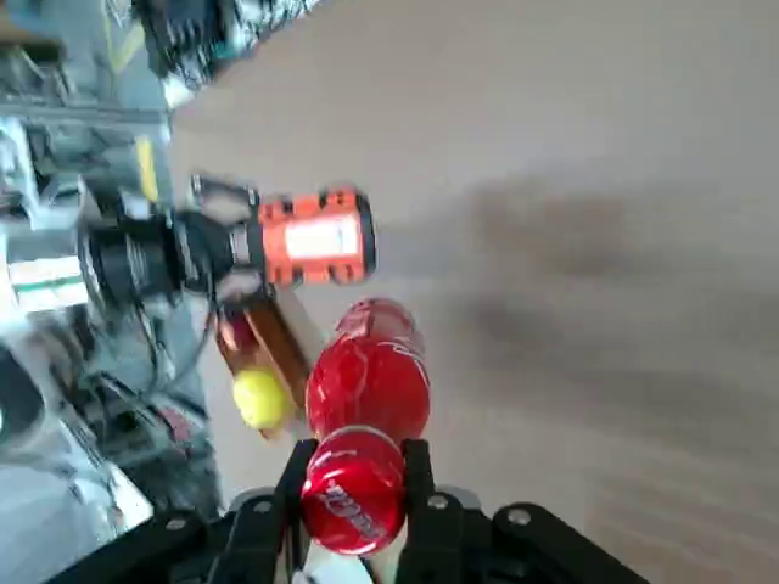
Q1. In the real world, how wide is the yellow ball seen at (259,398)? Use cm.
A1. ~9 cm

